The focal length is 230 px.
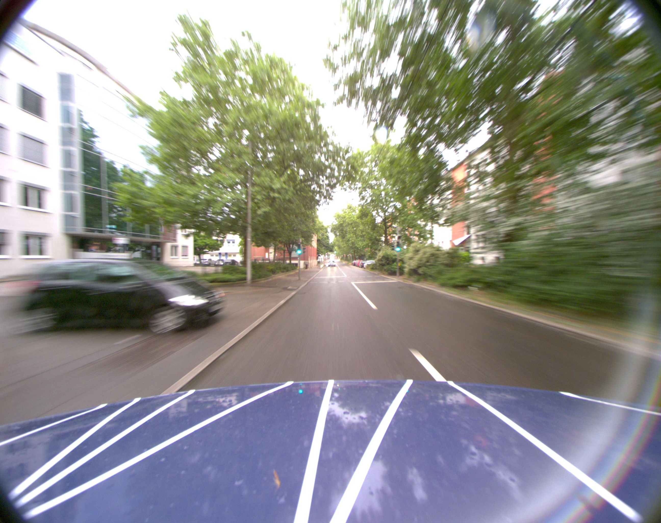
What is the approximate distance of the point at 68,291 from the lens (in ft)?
15.2

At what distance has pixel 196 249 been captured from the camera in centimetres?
3788

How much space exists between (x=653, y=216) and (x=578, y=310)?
203cm

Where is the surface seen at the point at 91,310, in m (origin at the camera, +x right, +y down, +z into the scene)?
(-4.81, 0.94, 4.65)

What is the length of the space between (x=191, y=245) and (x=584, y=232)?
3825cm

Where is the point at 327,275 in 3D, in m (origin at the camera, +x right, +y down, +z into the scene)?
(-0.45, 1.26, 26.50)

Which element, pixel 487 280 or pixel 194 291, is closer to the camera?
pixel 194 291

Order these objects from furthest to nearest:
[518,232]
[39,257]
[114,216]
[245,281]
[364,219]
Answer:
[114,216], [364,219], [39,257], [245,281], [518,232]

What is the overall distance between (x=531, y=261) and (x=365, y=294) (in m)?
6.62

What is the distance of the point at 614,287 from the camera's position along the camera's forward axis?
4612mm

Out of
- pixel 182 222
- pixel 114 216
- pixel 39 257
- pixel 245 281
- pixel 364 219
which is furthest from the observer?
pixel 114 216

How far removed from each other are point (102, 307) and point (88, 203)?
28.6 m

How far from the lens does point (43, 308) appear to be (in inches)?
181

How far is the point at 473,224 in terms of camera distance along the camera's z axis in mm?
7636

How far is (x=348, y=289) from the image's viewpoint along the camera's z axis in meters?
13.5

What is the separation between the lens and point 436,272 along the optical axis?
1186 cm

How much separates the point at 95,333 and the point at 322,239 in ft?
202

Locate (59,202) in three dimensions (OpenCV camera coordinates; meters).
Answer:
(-20.29, -4.58, 17.30)

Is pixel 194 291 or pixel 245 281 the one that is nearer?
pixel 194 291

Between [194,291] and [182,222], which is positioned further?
[182,222]

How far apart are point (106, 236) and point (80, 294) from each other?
2004cm

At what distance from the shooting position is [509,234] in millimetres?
6417

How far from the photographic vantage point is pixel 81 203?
17548 millimetres
